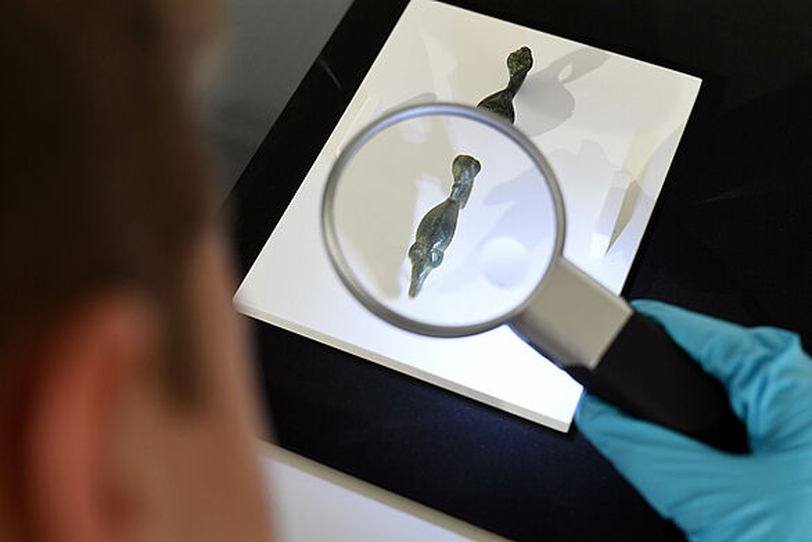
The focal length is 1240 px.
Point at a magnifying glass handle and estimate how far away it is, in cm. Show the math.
Pixel: (627, 358)
Edges: (535, 294), (746, 444)
Apparent span = sqrt((746 - 535)**2 + (444 - 294)**2) = 259 px
Physical span ~ 8.5 cm
Distance = focal length * physical span / apparent span = 1240 * 8.5 / 259 = 40.7 cm
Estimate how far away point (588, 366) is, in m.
0.40
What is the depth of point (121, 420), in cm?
25.6
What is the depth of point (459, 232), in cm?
57.6
